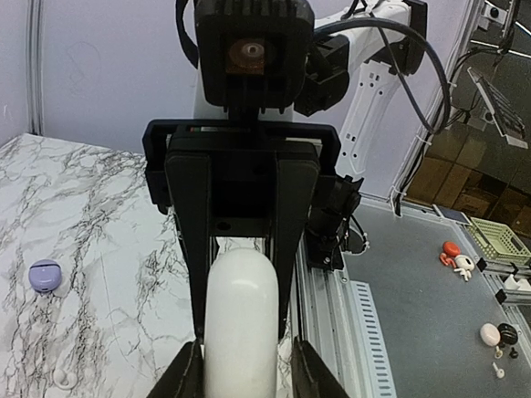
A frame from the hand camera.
Tell me the gap between the fingertips and the small lilac rounded case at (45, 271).
(1) 79 millimetres
(2) 826 millimetres
(3) 173 millimetres
(4) 378 millimetres
4

